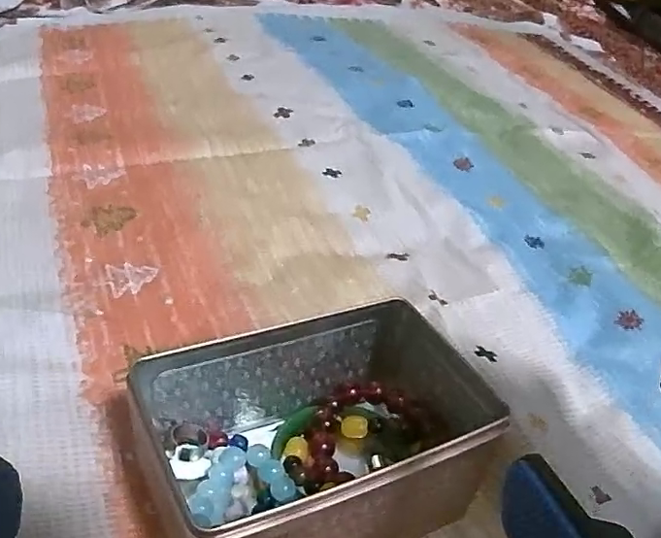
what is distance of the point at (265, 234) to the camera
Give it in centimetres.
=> Approx. 43.2 centimeters
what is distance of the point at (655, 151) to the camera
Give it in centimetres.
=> Approx. 71.4 centimeters
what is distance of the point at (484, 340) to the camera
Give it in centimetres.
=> Approx. 36.3 centimeters
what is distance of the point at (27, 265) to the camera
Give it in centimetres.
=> Approx. 36.3 centimeters
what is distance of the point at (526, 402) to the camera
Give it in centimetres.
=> Approx. 32.3 centimeters
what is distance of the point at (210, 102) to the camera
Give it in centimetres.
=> Approx. 59.7 centimeters
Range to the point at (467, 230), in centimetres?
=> Approx. 47.4 centimeters
